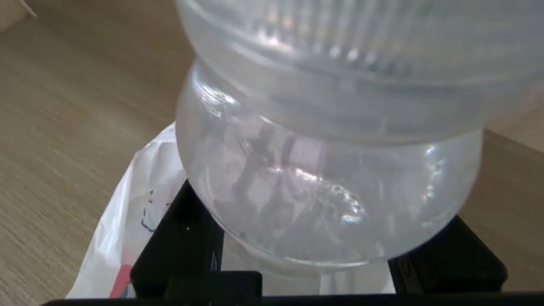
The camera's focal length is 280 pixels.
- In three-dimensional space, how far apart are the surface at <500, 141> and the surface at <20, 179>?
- 53.9 cm
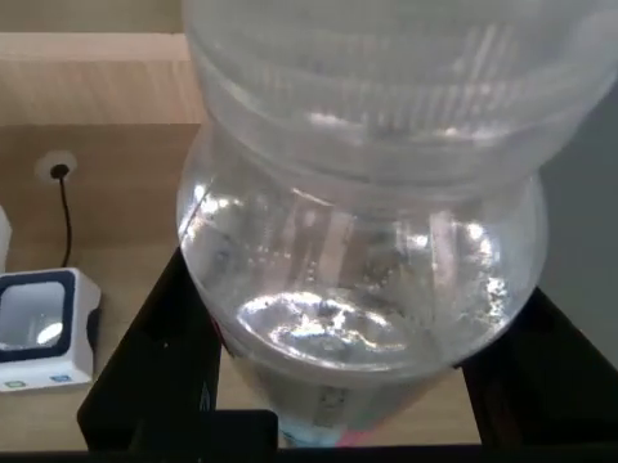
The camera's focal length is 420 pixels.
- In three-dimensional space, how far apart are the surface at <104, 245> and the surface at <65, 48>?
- 26.2 cm
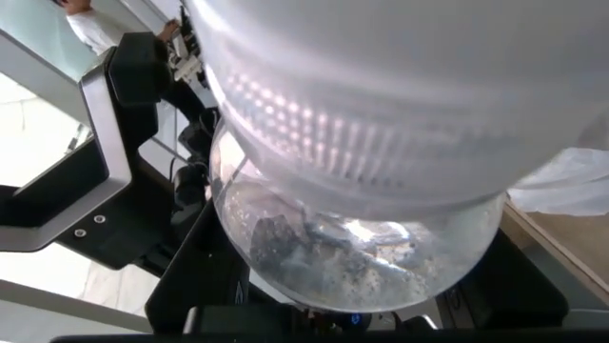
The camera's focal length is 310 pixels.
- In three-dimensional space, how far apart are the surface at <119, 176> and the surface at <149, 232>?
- 7.1 cm
